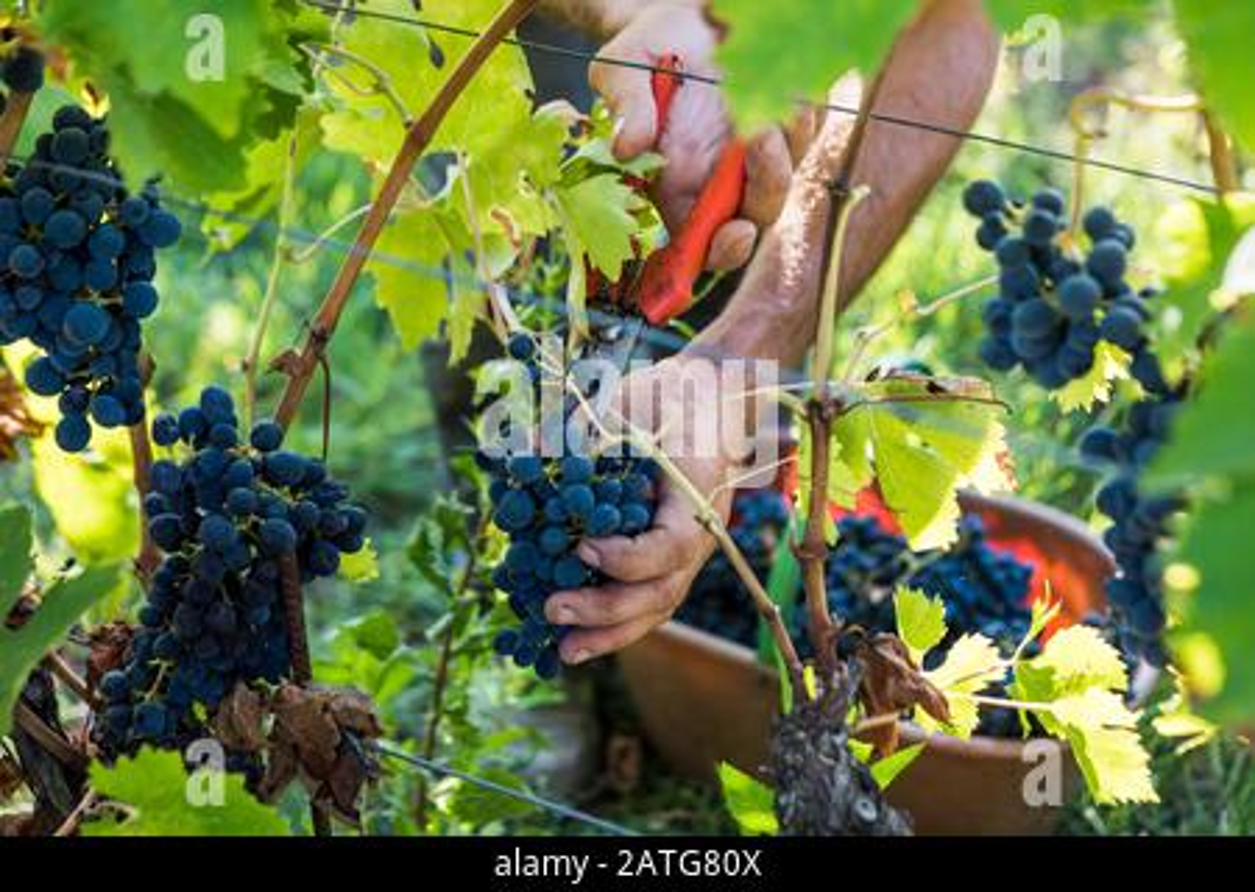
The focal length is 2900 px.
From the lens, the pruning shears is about 4.5 ft away.
